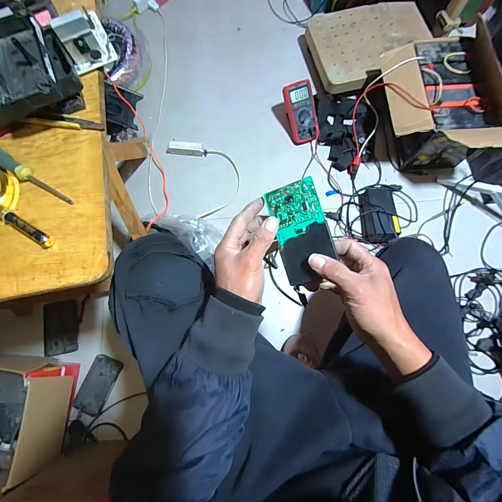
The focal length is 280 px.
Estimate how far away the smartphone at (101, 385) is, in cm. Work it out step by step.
Edges: (111, 357), (83, 414)
Real span parallel to the image plane ≈ 18.5 cm
Apparent span = √((111 − 83)² + (414 − 357)²) = 64 px
Depth = focal length × real span / apparent span = 280 × 18.5 / 64 = 80.9 cm
